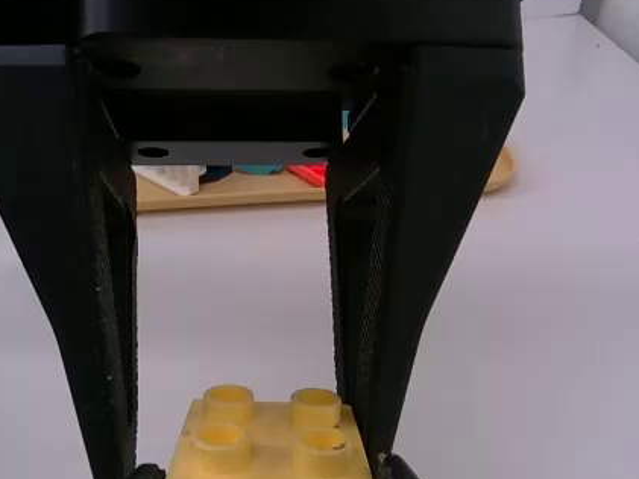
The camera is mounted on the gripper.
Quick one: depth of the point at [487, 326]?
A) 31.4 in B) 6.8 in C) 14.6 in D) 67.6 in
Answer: C) 14.6 in
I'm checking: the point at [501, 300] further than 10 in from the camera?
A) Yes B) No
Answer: A) Yes
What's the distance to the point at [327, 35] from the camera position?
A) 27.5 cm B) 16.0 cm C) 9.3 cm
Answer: C) 9.3 cm
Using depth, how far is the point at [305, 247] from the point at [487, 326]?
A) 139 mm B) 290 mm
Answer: A) 139 mm
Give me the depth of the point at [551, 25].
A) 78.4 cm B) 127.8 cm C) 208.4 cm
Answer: A) 78.4 cm
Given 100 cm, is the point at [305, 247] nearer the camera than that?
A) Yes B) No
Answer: A) Yes
